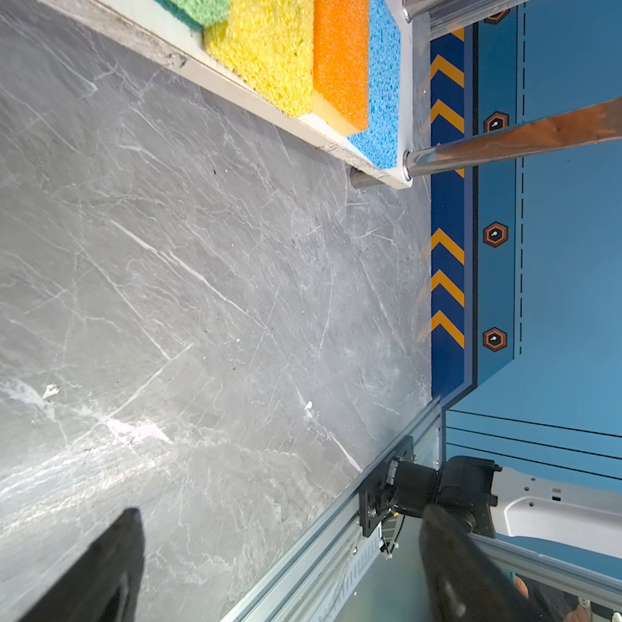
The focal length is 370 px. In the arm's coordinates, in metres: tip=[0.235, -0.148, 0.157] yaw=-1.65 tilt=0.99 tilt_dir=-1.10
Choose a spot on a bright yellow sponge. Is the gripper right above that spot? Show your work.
Bright yellow sponge: at (262, 42)
Going straight down, the gripper lands at: (43, 427)
Gap right in the image ≈ 0.068 m
Gap up in the image ≈ 0.181 m
Image right, in the arm's axes = (cos(yaw), sin(yaw)) = (cos(-1.65), sin(-1.65)) = (-0.079, -0.997)
Image up, in the arm's axes = (-sin(yaw), cos(yaw)) = (0.997, -0.079)
Move = gap right × image right + gap up × image up = 0.068 × (-0.079, -0.997) + 0.181 × (0.997, -0.079) = (0.175, -0.082) m
Target = tip + move = (0.235, -0.148) + (0.175, -0.082) = (0.410, -0.230) m
Length of the move = √(0.175² + (-0.082)²) = 0.193 m
Lined up (within 0.02 m)? 0.193 ≥ 0.02, so no
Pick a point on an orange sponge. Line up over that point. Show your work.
Orange sponge: at (353, 35)
Going straight down, the gripper lands at: (43, 427)
Gap right in the image ≈ 0.161 m
Gap up in the image ≈ 0.236 m
Image right, in the arm's axes = (cos(yaw), sin(yaw)) = (cos(-1.65), sin(-1.65)) = (-0.079, -0.997)
Image up, in the arm's axes = (-sin(yaw), cos(yaw)) = (0.997, -0.079)
Move = gap right × image right + gap up × image up = 0.161 × (-0.079, -0.997) + 0.236 × (0.997, -0.079) = (0.223, -0.179) m
Target = tip + move = (0.235, -0.148) + (0.223, -0.179) = (0.458, -0.327) m
Length of the move = √(0.223² + (-0.179)²) = 0.286 m
Lined up before moving (within 0.02 m)? 0.286 ≥ 0.02, so no
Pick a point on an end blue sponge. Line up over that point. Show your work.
End blue sponge: at (378, 141)
Going straight down, the gripper lands at: (43, 427)
Gap right in the image ≈ 0.223 m
Gap up in the image ≈ 0.190 m
Image right, in the arm's axes = (cos(yaw), sin(yaw)) = (cos(-1.65), sin(-1.65)) = (-0.079, -0.997)
Image up, in the arm's axes = (-sin(yaw), cos(yaw)) = (0.997, -0.079)
Move = gap right × image right + gap up × image up = 0.223 × (-0.079, -0.997) + 0.190 × (0.997, -0.079) = (0.172, -0.237) m
Target = tip + move = (0.235, -0.148) + (0.172, -0.237) = (0.407, -0.385) m
Length of the move = √(0.172² + (-0.237)²) = 0.293 m
Lined up before moving (within 0.02 m)? 0.293 ≥ 0.02, so no
